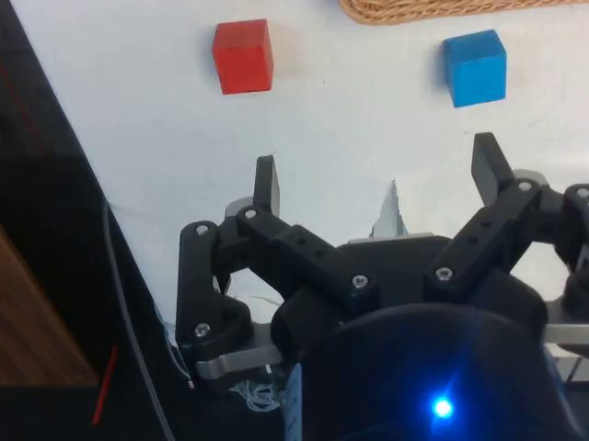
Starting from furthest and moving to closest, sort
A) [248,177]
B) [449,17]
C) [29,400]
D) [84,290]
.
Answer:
[84,290]
[29,400]
[248,177]
[449,17]

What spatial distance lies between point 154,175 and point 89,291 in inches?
29.83

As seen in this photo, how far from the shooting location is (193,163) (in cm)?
68.3

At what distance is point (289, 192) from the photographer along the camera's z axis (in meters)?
0.713

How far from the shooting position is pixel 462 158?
2.180 feet

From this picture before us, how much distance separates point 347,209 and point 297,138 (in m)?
0.131

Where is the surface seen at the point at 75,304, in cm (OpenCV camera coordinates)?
(-52.1, 17.6, 133.2)

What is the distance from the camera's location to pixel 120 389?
3.731 ft

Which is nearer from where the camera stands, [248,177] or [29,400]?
[248,177]

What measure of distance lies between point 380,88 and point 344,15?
0.298 ft

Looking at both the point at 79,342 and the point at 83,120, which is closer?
the point at 83,120

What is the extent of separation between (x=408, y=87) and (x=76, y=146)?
1346 mm

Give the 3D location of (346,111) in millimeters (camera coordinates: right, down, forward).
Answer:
(56, -132, 623)

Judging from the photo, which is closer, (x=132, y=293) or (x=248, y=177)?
(x=248, y=177)

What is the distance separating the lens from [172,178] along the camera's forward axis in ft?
2.303

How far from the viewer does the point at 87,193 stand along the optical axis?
65.03 inches

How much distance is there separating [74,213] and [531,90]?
1.343 m

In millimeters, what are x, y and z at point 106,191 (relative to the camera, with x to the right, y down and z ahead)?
(-244, -50, 721)

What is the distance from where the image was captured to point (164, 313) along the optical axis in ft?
3.000

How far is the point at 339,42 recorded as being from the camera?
1.851ft

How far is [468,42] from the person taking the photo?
1.788 feet

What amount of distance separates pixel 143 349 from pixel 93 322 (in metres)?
0.157

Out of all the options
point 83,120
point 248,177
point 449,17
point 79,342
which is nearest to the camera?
point 449,17
